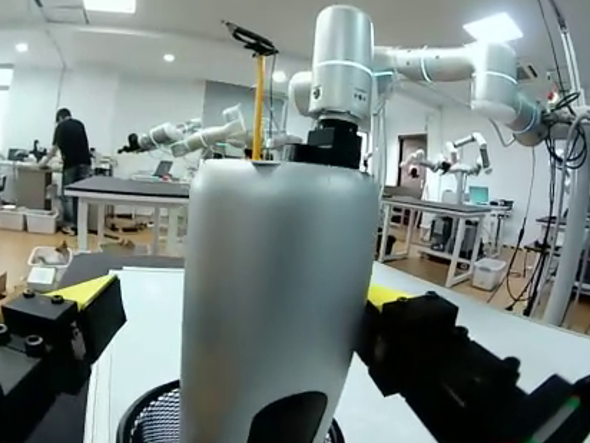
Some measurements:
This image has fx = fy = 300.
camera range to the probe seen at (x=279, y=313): 7 cm
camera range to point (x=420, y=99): 543 cm
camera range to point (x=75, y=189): 124 cm
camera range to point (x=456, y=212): 263 cm
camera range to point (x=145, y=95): 411 cm
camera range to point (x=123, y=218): 374 cm
